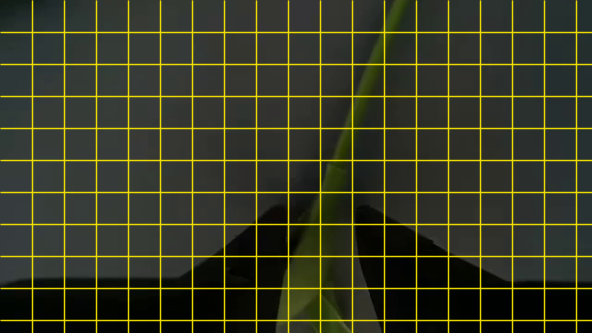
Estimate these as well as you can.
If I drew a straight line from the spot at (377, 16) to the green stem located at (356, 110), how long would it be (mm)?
31

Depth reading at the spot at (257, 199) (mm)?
118

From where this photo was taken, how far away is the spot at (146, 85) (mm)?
101

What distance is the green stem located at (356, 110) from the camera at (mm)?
106

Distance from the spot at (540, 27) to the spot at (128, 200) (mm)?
159

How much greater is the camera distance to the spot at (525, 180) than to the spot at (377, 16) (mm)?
23

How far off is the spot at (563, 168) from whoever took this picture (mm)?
117

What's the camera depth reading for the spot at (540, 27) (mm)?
98

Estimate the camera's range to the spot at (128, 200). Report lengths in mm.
116

